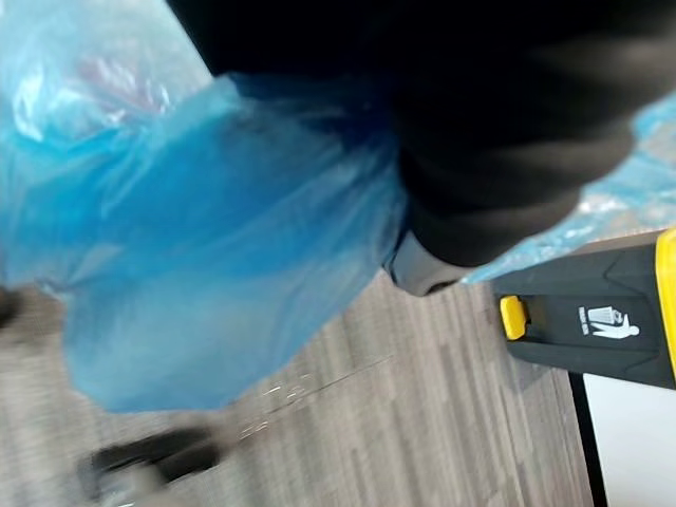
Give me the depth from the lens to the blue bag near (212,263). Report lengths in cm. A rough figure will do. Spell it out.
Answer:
ten centimetres
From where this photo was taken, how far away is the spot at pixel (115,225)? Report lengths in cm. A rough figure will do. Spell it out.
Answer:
ten centimetres
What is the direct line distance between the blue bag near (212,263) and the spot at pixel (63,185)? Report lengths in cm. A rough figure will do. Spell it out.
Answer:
five centimetres
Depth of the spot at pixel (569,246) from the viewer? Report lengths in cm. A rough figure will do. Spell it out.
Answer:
eleven centimetres
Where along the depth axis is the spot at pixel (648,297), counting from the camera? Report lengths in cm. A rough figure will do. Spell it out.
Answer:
sixty-seven centimetres
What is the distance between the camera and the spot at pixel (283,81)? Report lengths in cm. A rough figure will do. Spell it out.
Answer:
eight centimetres
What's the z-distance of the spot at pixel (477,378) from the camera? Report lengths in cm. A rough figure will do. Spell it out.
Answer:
one hundred centimetres
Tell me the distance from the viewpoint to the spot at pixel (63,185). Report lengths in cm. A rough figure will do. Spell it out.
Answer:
ten centimetres
